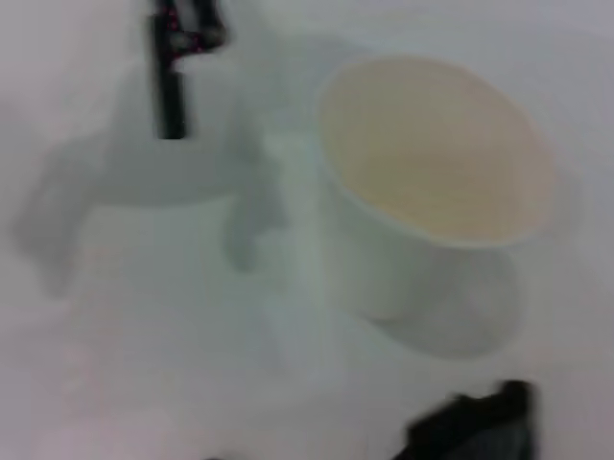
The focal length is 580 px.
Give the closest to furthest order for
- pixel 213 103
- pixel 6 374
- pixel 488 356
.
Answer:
pixel 6 374
pixel 488 356
pixel 213 103

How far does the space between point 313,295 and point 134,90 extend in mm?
136

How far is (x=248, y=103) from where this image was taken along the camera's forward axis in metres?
0.29

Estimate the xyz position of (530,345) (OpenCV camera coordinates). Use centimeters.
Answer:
(9.4, 5.0, 25.5)

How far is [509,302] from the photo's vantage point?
26.4 centimetres

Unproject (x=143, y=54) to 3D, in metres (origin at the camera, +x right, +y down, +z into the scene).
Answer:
(-0.087, -0.091, 0.299)

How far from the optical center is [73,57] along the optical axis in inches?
11.43

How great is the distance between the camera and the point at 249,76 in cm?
30.5

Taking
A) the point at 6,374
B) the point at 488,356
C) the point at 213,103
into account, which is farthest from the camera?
the point at 213,103

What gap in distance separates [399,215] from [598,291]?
0.337 ft

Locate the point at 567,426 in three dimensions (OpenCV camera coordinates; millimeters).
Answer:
(103, 80, 239)

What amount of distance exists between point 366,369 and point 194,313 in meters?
0.07

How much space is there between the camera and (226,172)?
0.894ft

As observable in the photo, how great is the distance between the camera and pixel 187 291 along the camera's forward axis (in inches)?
9.45

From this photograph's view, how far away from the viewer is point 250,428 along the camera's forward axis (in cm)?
21.7

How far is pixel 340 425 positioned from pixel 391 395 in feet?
0.08

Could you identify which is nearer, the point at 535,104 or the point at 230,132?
the point at 230,132

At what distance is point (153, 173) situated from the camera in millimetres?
265

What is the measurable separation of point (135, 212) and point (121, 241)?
1.5 cm

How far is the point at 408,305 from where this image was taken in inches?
9.39

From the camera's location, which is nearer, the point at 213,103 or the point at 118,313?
the point at 118,313

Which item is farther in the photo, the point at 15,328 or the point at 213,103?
the point at 213,103

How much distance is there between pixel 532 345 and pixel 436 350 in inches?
1.76
